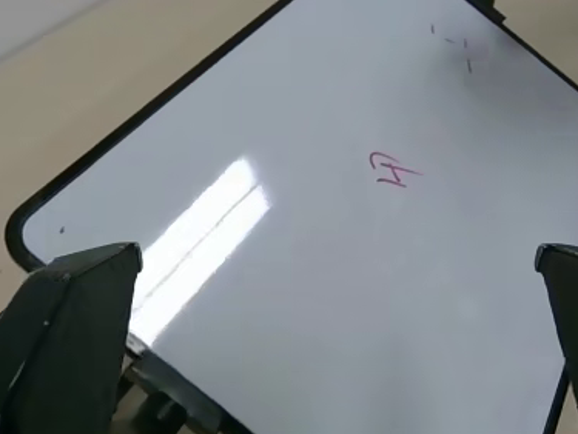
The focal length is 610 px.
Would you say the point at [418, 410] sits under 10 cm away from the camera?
no
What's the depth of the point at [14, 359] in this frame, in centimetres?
6.3 cm
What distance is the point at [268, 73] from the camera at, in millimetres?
260 mm
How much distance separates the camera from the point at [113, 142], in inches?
8.5 in
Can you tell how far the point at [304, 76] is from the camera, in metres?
0.266 m
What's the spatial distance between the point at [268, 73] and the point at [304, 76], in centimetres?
1.7 cm
